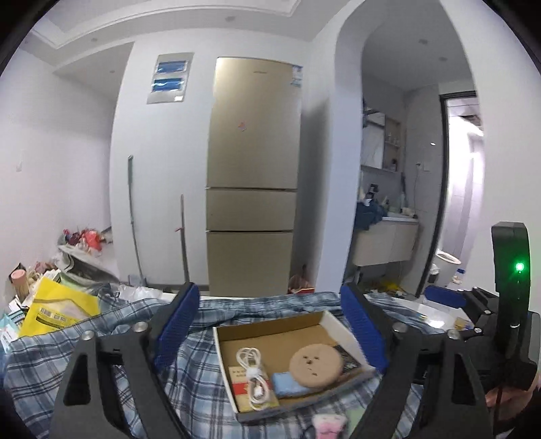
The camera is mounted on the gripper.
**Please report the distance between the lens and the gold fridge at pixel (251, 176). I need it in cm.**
I'd say 112.9 cm.

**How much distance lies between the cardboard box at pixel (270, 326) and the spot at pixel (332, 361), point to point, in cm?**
roughly 15.1 cm

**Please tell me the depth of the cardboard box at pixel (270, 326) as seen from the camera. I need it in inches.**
14.9 in or so.

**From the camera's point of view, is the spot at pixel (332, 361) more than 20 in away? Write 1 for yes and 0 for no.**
0

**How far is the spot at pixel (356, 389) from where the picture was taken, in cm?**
I'd say 24.4 cm.

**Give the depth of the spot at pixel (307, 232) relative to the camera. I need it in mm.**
Roughly 1649 mm from the viewpoint.

